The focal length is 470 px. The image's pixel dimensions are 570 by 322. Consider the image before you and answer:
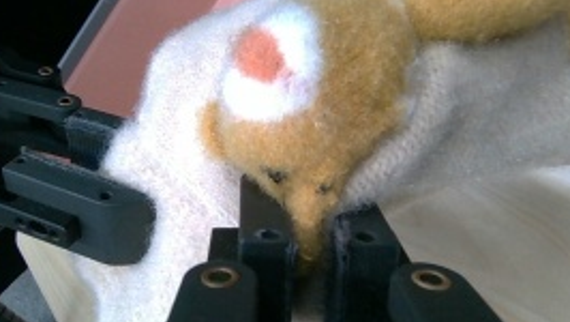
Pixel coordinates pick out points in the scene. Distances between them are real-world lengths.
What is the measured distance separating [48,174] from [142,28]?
0.969 ft

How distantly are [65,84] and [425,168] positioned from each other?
1.124 ft

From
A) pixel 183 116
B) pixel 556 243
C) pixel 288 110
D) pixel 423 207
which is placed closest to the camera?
pixel 288 110

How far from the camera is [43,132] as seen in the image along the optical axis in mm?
158

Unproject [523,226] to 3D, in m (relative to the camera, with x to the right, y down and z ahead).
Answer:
(0.117, 0.032, 0.238)

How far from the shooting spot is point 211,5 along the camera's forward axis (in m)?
0.42

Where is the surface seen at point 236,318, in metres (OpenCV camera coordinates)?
(-0.006, 0.020, 0.060)

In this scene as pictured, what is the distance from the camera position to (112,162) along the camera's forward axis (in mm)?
122

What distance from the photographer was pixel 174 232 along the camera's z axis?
0.346 ft

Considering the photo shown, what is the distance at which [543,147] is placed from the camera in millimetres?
96

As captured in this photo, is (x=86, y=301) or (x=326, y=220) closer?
(x=326, y=220)

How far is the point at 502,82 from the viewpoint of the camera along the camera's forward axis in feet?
0.30

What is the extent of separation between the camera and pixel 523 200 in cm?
24.2

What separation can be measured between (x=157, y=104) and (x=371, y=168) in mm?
54

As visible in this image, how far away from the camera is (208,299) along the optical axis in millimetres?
63

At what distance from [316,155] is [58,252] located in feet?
1.35

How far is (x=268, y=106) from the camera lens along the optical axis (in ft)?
0.27

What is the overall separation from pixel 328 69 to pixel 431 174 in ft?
0.10

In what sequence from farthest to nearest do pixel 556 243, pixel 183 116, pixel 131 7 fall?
pixel 131 7, pixel 556 243, pixel 183 116

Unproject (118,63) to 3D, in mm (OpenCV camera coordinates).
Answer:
(-140, -82, 384)

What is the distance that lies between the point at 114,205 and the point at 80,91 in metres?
0.29

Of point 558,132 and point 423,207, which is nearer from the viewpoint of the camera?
point 558,132

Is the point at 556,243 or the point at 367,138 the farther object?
the point at 556,243
